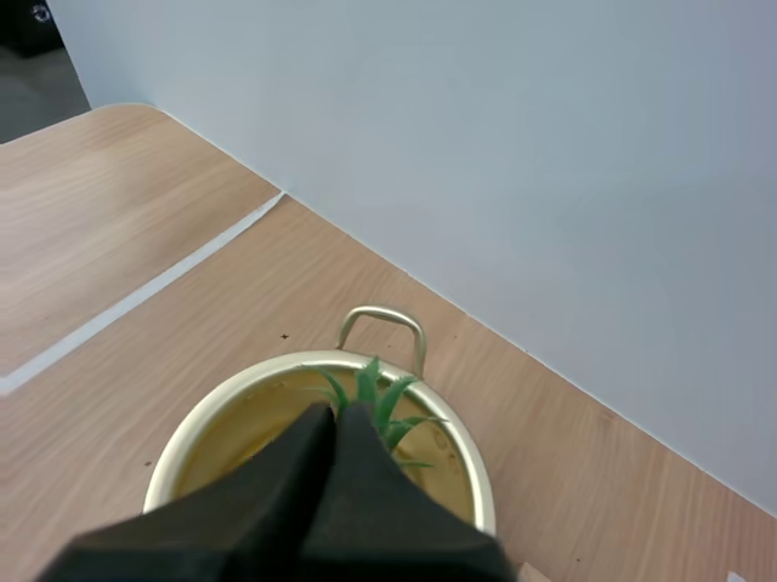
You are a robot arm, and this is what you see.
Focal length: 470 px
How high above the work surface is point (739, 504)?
0 mm
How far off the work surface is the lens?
310 mm
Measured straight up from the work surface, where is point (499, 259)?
72 mm
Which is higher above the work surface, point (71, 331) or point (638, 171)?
point (638, 171)
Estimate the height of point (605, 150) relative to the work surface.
181 mm
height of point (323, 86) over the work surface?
128 mm
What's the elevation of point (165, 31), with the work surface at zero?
97 mm
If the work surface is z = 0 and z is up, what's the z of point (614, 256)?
125 mm
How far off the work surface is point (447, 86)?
172 mm
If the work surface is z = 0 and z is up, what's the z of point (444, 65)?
183 mm
